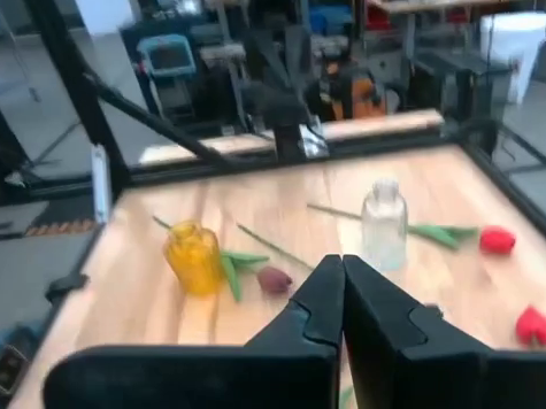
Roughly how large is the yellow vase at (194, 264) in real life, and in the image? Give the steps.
Real size ≈ 10.7 cm
Opposite edges: (185, 221), (202, 295)
Size in the image = √((202 - 185)² + (295 - 221)²) = 76 px
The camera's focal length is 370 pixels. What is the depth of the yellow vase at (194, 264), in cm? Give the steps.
Depth = focal length · real size / size in the image = 370 · 10.7 / 76 = 52.1 cm
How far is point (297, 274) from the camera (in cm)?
54.1
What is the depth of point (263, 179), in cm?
75.7
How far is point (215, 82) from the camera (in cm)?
282.1
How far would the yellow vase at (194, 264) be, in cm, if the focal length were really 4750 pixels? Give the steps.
Depth = focal length · real size / size in the image = 4750 · 10.7 / 76 = 668.8 cm
